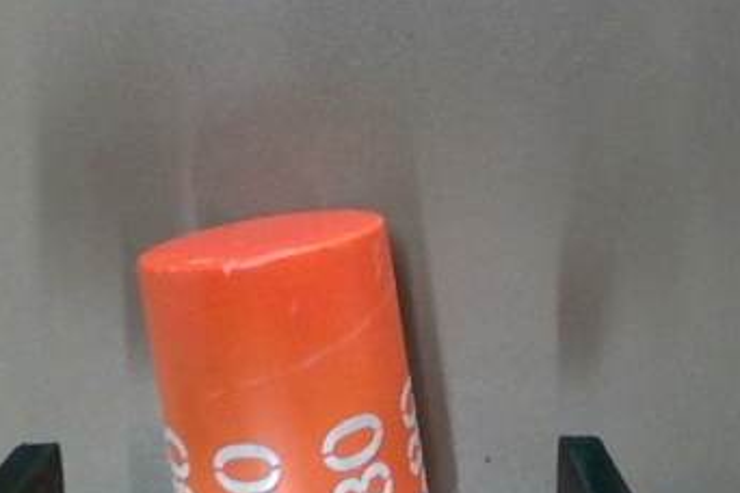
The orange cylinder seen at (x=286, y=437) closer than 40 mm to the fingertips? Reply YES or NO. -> YES
